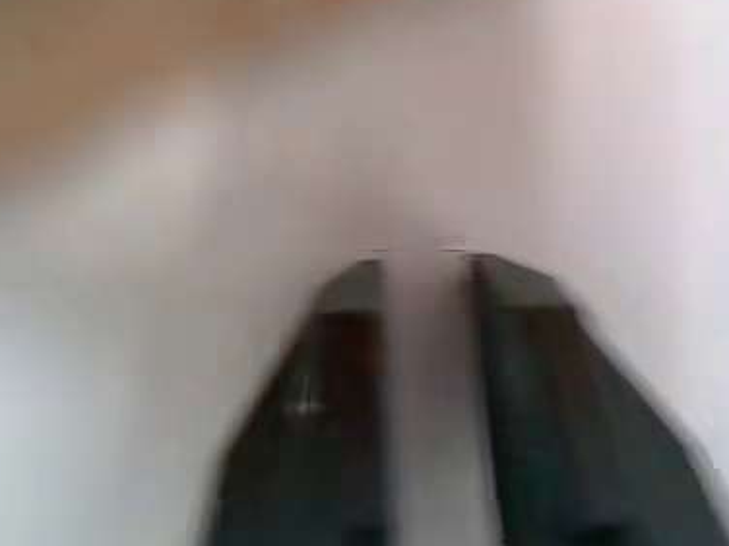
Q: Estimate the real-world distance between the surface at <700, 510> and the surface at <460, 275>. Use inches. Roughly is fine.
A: 2 inches.
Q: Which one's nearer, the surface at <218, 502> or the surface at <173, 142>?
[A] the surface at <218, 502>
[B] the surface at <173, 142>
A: A
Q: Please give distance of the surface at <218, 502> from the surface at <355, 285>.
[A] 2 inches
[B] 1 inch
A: B
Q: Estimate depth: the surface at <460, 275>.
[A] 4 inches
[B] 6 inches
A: A
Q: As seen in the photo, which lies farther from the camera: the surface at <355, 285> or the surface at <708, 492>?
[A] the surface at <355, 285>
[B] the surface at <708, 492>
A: A
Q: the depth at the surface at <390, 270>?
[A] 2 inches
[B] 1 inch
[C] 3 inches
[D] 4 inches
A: D
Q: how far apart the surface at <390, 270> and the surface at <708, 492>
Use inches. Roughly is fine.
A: 2 inches.
